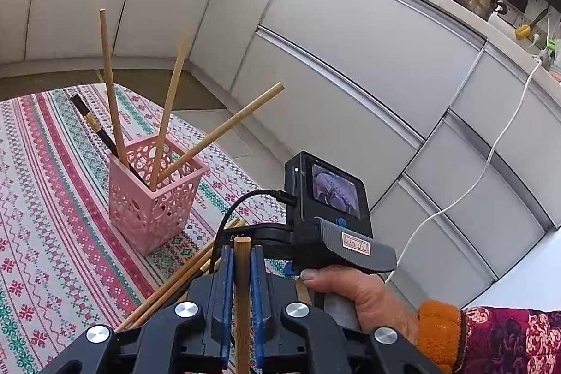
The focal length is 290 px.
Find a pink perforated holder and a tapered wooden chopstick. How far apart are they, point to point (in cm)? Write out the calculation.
Pink perforated holder: at (147, 217), depth ≈ 25.2 cm
Tapered wooden chopstick: at (278, 86), depth ≈ 25.6 cm
Offset in the image plane ≈ 17.2 cm
Depth offset = 25.6 − 25.2 = 0.4 cm
Total distance = √(offset in the image plane² + depth offset²) = √(17.2² + 0.4²) = 17.2 cm
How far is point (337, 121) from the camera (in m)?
0.818
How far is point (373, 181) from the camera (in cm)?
76.8
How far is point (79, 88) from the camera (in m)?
0.455
